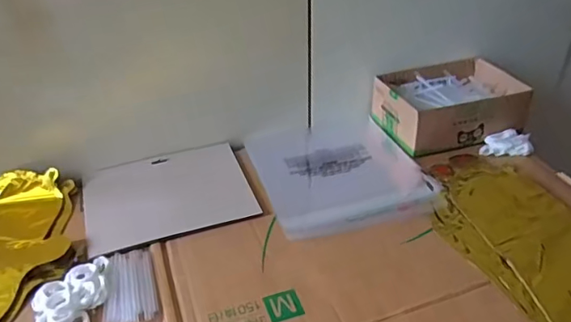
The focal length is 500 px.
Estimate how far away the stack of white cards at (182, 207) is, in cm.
62.2
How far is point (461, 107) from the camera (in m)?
0.685
